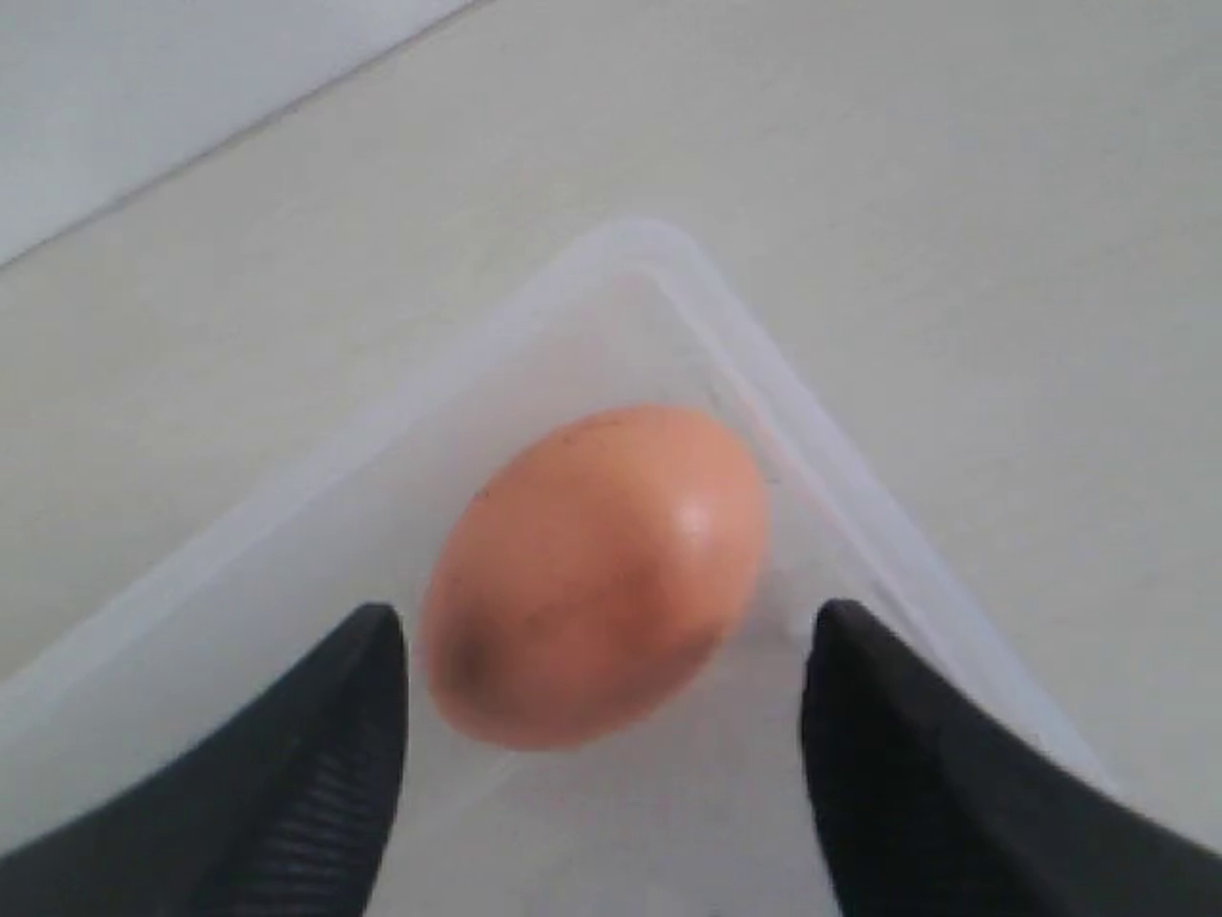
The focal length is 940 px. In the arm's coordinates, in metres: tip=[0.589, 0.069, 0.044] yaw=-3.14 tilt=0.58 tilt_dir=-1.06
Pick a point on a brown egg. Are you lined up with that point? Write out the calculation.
Brown egg: pixel (596, 572)
Going straight down, the gripper lands at: (642, 655)
Offset right in the image ≈ -0.005 m
Offset up in the image ≈ 0.012 m
Image right, in the arm's axes = (cos(yaw), sin(yaw)) = (cos(-3.14), sin(-3.14)) = (-1.000, -0.002)
Image up, in the arm's axes = (-sin(yaw), cos(yaw)) = (0.002, -1.000)
Move = offset right × image right + offset up × image up = -0.005 × (-1.000, -0.002) + 0.012 × (0.002, -1.000) = (0.005, -0.012) m
New position = tip + move = (0.589, 0.069) + (0.005, -0.012) = (0.594, 0.057) m
Distance to move = √(0.005² + (-0.012)²) = 0.013 m
Lined up (within 0.02 m)? 0.013 < 0.02, so yes
